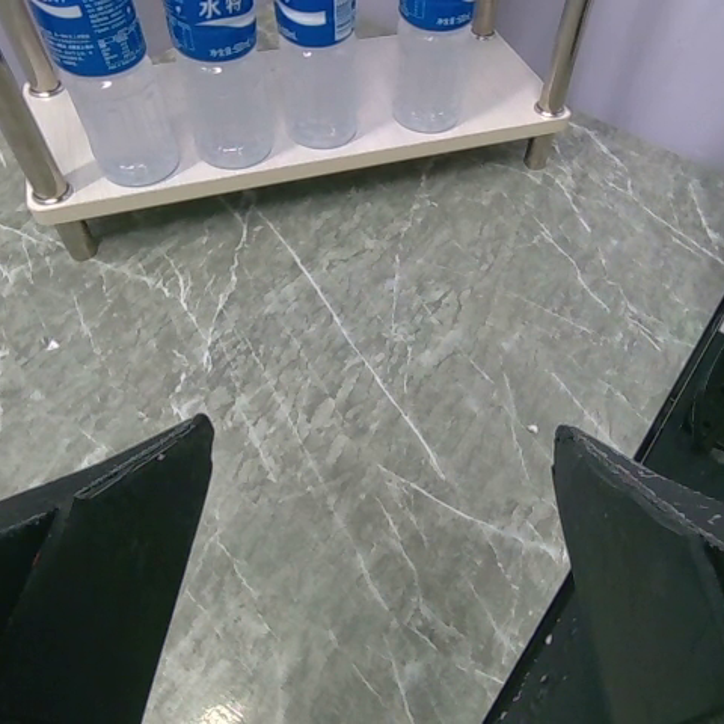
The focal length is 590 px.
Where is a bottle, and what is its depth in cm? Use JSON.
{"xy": [94, 38], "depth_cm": 38.8}
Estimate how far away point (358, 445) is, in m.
0.434
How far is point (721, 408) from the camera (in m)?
0.455
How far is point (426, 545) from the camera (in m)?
0.395
